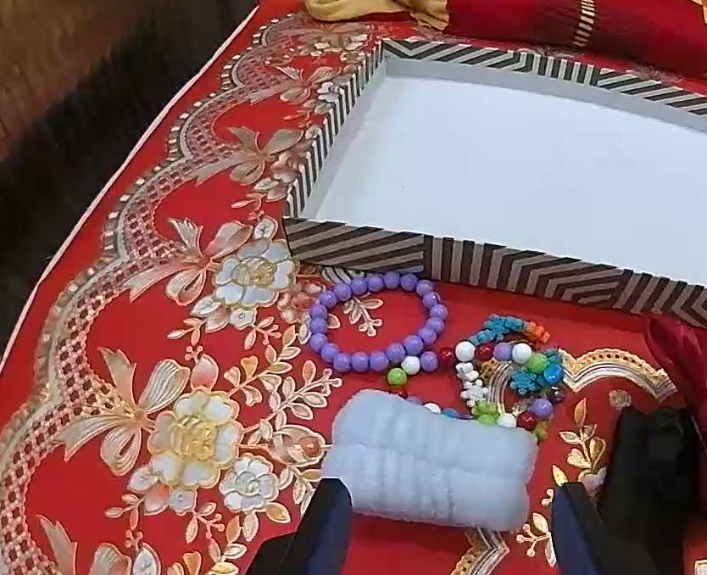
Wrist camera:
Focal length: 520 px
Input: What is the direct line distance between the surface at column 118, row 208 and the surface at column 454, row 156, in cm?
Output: 24.6 centimeters
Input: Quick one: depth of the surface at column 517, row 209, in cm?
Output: 31.3 centimeters
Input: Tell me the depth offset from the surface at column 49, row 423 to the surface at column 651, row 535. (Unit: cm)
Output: -9.9 centimeters
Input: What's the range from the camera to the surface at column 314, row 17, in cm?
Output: 51.9 centimeters
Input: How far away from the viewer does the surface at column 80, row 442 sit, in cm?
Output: 25.1 centimeters
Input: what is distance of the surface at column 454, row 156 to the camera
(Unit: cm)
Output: 35.0 centimeters
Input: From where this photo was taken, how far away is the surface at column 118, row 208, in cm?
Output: 36.4 centimeters
